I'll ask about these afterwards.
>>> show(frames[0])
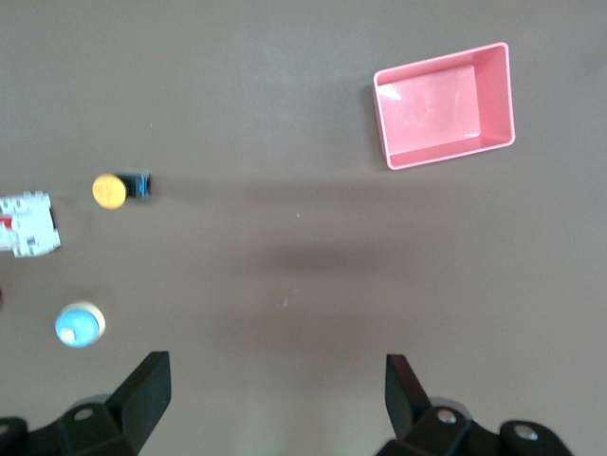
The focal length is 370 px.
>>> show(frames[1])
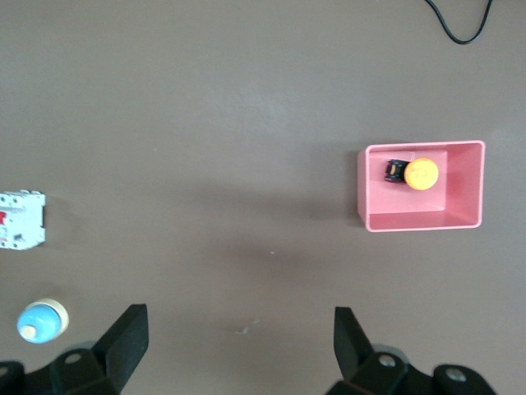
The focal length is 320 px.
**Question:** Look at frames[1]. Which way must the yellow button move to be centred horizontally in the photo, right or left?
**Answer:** Left

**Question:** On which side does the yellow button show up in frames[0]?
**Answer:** Left

